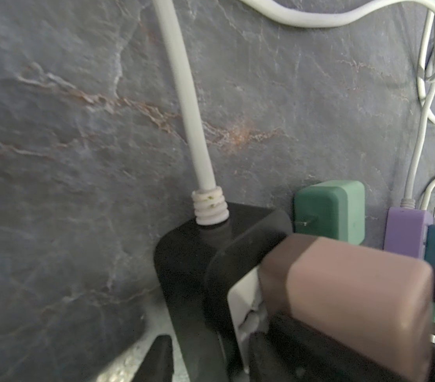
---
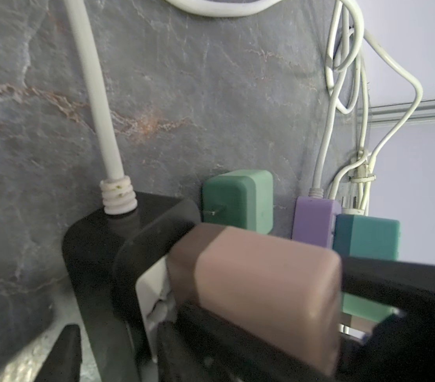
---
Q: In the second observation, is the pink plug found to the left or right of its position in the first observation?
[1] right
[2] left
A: [2] left
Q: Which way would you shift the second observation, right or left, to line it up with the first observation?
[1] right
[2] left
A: [1] right
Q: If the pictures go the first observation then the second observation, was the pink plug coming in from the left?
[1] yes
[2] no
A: [2] no
